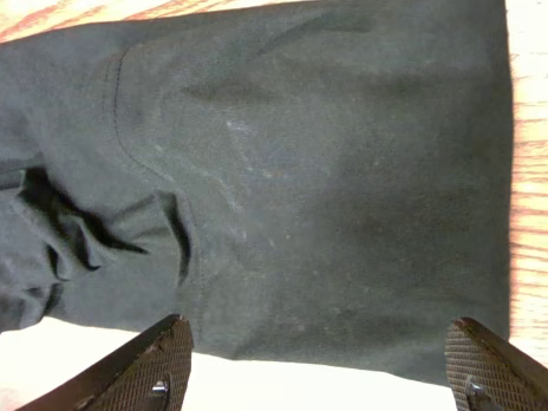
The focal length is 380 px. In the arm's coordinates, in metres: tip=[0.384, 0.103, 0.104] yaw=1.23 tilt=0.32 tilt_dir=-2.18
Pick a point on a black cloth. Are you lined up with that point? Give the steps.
Black cloth: pixel (230, 168)
Where the gripper would land: (383, 199)
Gap right in the picture ≈ -0.080 m
Gap up in the picture ≈ 0.010 m
Picture right, in the arm's axes = (cos(yaw), sin(yaw)) = (cos(1.23), sin(1.23)) = (0.334, 0.942)
Picture up, in the arm's axes = (-sin(yaw), cos(yaw)) = (-0.942, 0.334)
Move = gap right × picture right + gap up × picture up = -0.080 × (0.334, 0.942) + 0.010 × (-0.942, 0.334) = (-0.036, -0.072) m
New position = tip + move = (0.384, 0.103) + (-0.036, -0.072) = (0.348, 0.031) m
Distance to move = √((-0.036)² + (-0.072)²) = 0.080 m
Lined up (within 0.02 m)? 0.080 ≥ 0.02, so no
